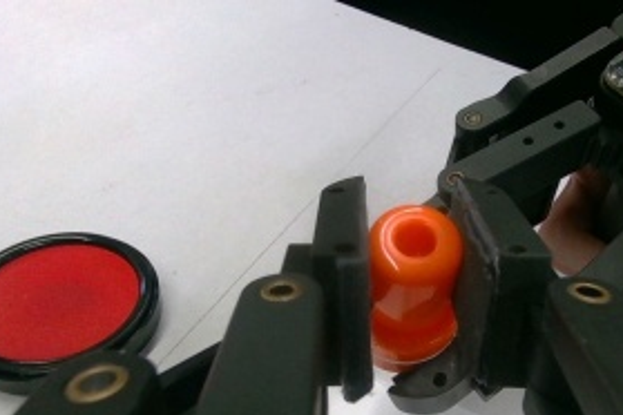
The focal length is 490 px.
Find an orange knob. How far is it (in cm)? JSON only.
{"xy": [416, 246], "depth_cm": 9.9}
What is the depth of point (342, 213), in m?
0.095
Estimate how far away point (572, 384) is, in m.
0.067
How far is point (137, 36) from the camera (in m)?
0.348
